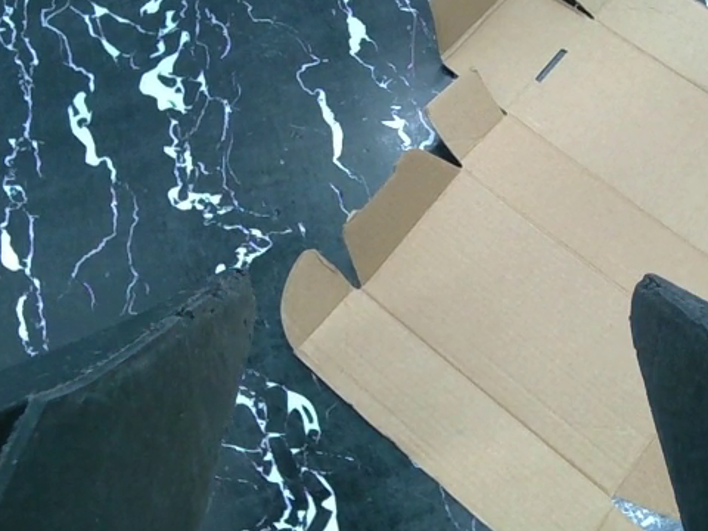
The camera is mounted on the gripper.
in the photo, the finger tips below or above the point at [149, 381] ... above
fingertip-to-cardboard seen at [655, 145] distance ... 27.5 cm
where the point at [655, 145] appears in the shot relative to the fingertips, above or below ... above
